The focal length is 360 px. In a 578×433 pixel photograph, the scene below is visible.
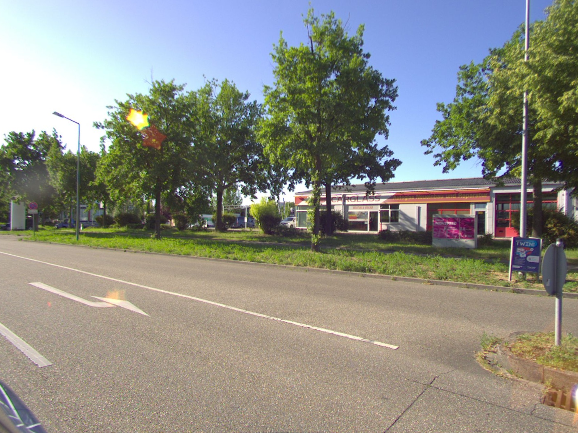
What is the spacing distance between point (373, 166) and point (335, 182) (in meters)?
2.68

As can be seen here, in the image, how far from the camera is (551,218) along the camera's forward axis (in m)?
16.7

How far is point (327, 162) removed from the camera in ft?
57.3

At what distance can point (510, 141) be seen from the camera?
10507 millimetres

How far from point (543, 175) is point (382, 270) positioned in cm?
581

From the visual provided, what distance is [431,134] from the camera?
20.2 meters

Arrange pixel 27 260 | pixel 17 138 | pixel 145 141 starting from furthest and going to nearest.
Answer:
1. pixel 17 138
2. pixel 145 141
3. pixel 27 260

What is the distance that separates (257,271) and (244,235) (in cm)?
1800

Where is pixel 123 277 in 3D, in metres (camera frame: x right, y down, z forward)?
(-4.60, 1.66, 10.04)

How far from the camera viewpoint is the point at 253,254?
15396 millimetres

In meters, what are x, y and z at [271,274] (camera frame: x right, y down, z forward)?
(-0.53, 1.77, 11.34)

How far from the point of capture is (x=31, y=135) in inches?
1446

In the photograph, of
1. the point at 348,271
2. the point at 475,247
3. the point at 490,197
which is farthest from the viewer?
the point at 490,197

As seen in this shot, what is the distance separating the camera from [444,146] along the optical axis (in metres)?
19.2

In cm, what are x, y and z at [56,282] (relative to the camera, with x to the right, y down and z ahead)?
(-575, 160, 895)

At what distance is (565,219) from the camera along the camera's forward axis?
16.6 metres

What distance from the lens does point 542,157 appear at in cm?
1098

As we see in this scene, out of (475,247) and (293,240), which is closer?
(475,247)

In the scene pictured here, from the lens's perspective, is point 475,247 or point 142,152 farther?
point 142,152

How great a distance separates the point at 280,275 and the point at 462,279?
5.20 m

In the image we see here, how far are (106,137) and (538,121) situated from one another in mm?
21391

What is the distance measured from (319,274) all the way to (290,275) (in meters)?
1.03

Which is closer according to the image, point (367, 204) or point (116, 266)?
point (116, 266)
